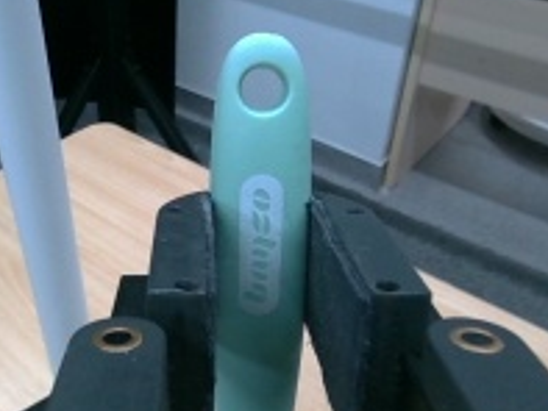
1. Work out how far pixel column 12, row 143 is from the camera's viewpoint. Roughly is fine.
17 cm
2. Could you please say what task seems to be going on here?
The gripper seems to be holding a mint-green handled item upright between its jaws over a wooden table.
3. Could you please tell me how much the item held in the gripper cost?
Sorry, the photo can't show that.
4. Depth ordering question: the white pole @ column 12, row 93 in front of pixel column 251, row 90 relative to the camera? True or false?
false
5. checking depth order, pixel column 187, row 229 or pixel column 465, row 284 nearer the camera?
pixel column 187, row 229
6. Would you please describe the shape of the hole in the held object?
The hole is round.
